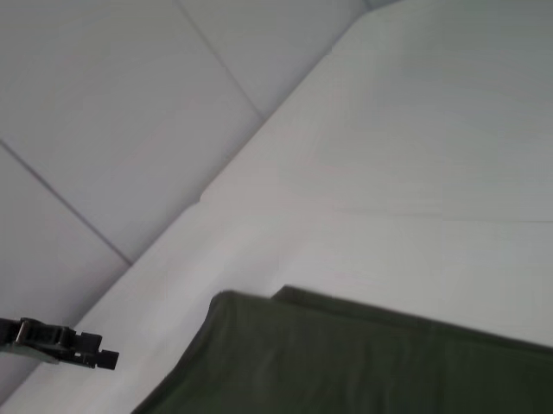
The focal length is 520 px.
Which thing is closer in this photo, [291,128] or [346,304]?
[346,304]

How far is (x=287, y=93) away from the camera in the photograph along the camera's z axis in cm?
104.5

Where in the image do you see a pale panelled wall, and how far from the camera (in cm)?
[111,103], 84.7 cm

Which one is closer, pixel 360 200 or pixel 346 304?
pixel 346 304

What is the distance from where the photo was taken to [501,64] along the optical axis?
2.120ft

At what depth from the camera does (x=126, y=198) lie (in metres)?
0.875

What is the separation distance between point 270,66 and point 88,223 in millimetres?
449

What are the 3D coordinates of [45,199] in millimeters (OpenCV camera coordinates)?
(-359, -14, 802)

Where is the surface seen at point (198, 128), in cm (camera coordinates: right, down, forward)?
(-14.9, -14.3, 93.9)

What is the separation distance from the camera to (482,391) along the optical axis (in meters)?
0.348

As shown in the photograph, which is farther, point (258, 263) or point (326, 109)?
point (326, 109)

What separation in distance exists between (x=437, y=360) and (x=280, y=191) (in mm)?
403

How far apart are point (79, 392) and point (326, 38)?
799mm

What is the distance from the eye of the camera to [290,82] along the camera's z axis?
104.7cm

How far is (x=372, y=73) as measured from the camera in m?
0.862

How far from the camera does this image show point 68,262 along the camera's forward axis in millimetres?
828

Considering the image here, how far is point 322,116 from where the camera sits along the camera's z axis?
2.796 ft

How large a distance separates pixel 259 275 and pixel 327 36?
65.7 cm
